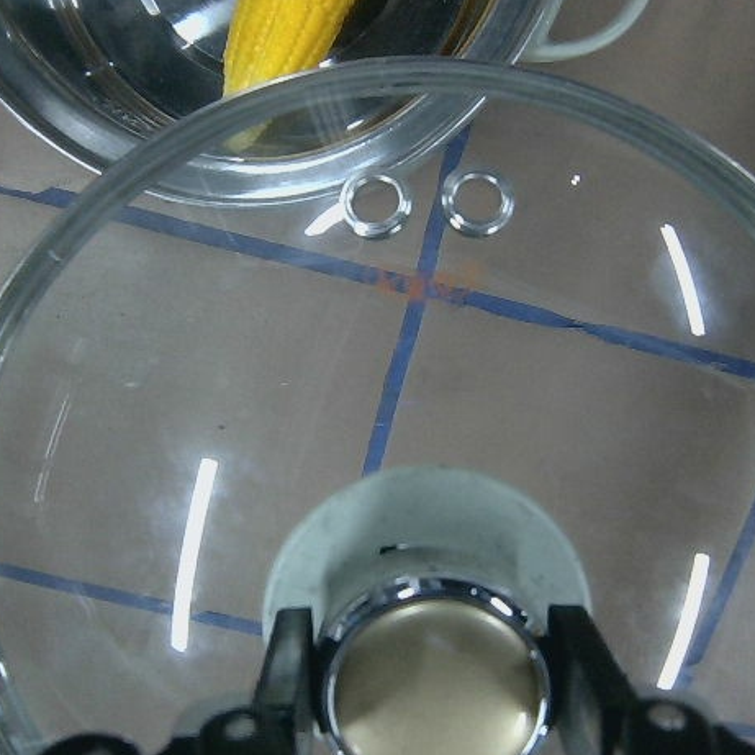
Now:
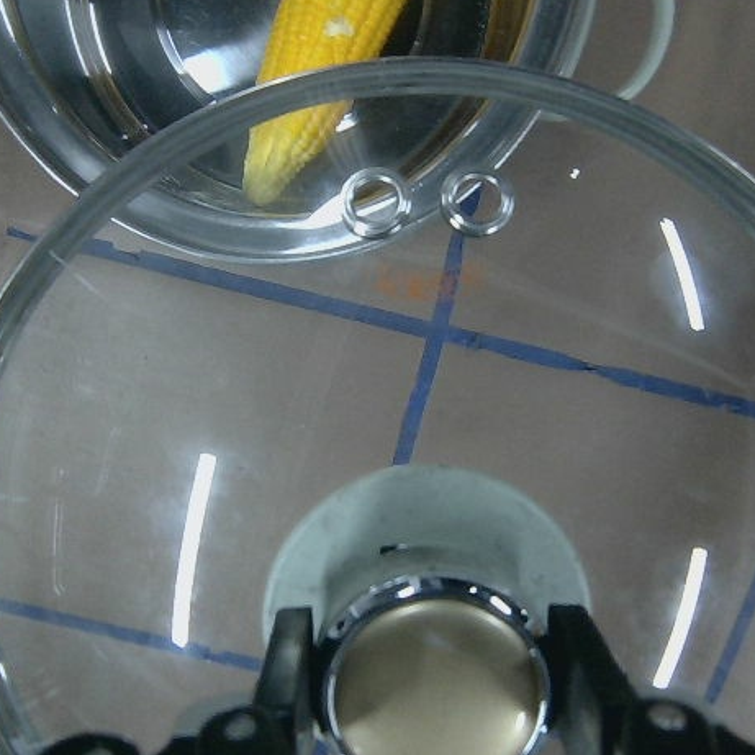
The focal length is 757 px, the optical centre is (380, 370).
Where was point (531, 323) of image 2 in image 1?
[516, 279]
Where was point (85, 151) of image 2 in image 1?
[48, 91]
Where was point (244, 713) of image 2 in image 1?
on the gripper
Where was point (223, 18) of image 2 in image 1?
out of view
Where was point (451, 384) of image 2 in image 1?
[434, 341]
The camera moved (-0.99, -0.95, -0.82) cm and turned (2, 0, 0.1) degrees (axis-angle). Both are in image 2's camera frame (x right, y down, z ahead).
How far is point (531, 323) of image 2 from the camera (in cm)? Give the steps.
Same point in image 1: (516, 279)
Lens distortion: small
With the camera's turn undone = (516, 279) rotated by (-2, 0, -0.1) degrees = (515, 305)
Disparity in y = 305 - 323 = -18 px
Pixels from centre = 305 - 370 = -65 px
Depth = (focal length · move down - pixels from centre · move ahead) / disparity = (757 · (-0.95) - (-65) · (-0.82)) / (-18) = (-719.15 - 53.3) / (-18) = -772.45 / (-18) = 42.9 cm
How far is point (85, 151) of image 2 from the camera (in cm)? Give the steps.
Same point in image 1: (48, 91)
Lens distortion: small
With the camera's turn undone = (48, 91) rotated by (-2, 0, -0.1) degrees = (52, 121)
Disparity in x = 52 - 85 = -33 px
Pixels from centre = 52 - 380 = -328 px
Depth = (focal length · move right - pixels from centre · move ahead) / disparity = (757 · (-0.99) - (-328) · (-0.82)) / (-33) = (-749.43 - 268.96) / (-33) = -1018.39 / (-33) = 30.9 cm
